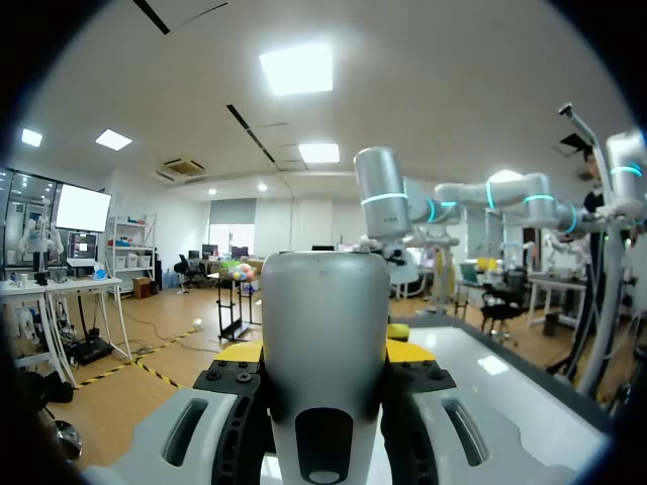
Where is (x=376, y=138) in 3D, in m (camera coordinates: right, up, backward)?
(0.684, 1.581, -2.707)

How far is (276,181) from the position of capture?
14.565 feet

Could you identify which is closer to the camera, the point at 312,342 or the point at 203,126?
the point at 312,342

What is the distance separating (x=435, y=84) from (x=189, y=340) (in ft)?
12.138

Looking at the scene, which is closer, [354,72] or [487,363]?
[487,363]

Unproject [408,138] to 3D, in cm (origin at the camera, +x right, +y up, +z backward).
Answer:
(113.9, 157.4, -259.3)

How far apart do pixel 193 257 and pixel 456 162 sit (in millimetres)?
6412

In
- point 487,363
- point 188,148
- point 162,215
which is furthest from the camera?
point 162,215

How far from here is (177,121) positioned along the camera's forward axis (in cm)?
182.9

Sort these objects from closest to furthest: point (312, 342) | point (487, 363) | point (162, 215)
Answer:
point (312, 342)
point (487, 363)
point (162, 215)

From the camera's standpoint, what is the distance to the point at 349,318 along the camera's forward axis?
69 millimetres

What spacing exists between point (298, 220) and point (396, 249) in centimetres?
476.0

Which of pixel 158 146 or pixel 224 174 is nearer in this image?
pixel 158 146

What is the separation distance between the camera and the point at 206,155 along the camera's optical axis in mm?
2950

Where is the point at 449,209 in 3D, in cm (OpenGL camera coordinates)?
(42.3, 14.1, -65.6)

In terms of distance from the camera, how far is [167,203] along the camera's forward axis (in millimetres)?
4066

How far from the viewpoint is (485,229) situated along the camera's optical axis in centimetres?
406.8

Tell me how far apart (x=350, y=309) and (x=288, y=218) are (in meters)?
5.130

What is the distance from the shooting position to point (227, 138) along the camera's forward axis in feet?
8.433

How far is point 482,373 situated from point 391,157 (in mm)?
515

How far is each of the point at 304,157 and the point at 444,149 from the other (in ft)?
7.396

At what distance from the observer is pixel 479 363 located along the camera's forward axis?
0.369 meters

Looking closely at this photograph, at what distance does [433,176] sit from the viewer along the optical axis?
3809 millimetres
